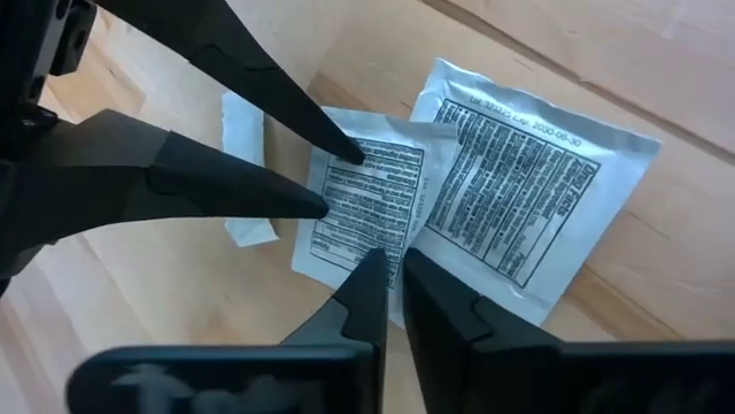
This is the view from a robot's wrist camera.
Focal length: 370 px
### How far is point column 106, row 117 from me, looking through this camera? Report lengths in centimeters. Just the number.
11.0

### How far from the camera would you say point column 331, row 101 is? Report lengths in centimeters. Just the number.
12.1

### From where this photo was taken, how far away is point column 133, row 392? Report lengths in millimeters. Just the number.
34

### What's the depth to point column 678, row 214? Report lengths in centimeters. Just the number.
7.9

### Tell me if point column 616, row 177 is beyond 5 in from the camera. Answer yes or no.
No.

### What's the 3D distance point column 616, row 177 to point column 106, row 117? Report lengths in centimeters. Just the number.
13.6

